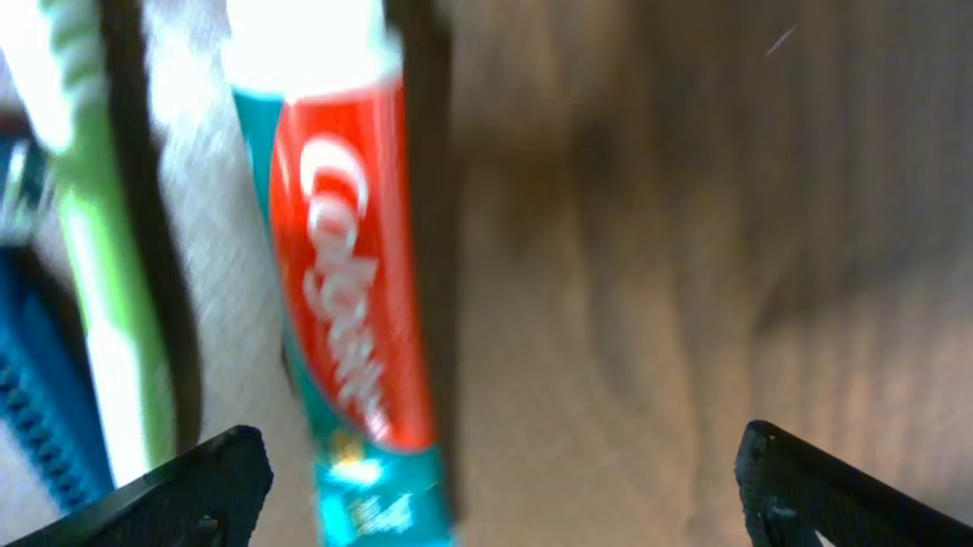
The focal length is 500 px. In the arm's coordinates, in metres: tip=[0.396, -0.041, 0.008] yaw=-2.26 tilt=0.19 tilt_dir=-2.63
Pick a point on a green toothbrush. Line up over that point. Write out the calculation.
Green toothbrush: pixel (49, 28)
Spot straight below the gripper: (472, 384)
Offset right in the picture ≈ -0.051 m
Offset up in the picture ≈ 0.073 m
Picture right, in the arm's axes = (cos(yaw), sin(yaw)) = (cos(-2.26), sin(-2.26)) = (-0.636, -0.772)
Picture up, in the arm's axes = (-sin(yaw), cos(yaw)) = (0.772, -0.636)
Move = offset right × picture right + offset up × picture up = -0.051 × (-0.636, -0.772) + 0.073 × (0.772, -0.636) = (0.089, -0.007) m
Target = tip + move = (0.396, -0.041) + (0.089, -0.007) = (0.485, -0.048) m
Length of the move = √(0.089² + (-0.007)²) = 0.089 m
Lined up already (within 0.02 m)? 0.089 ≥ 0.02, so no
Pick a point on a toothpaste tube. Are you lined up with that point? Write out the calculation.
Toothpaste tube: pixel (312, 52)
Spot straight below the gripper: (472, 384)
Offset right in the picture ≈ -0.022 m
Offset up in the picture ≈ 0.070 m
Picture right, in the arm's axes = (cos(yaw), sin(yaw)) = (cos(-2.26), sin(-2.26)) = (-0.636, -0.772)
Picture up, in the arm's axes = (-sin(yaw), cos(yaw)) = (0.772, -0.636)
Move = offset right × picture right + offset up × picture up = -0.022 × (-0.636, -0.772) + 0.070 × (0.772, -0.636) = (0.068, -0.028) m
Target = tip + move = (0.396, -0.041) + (0.068, -0.028) = (0.464, -0.069) m
Length of the move = √(0.068² + (-0.028)²) = 0.074 m
Lined up (within 0.02 m)? 0.074 ≥ 0.02, so no
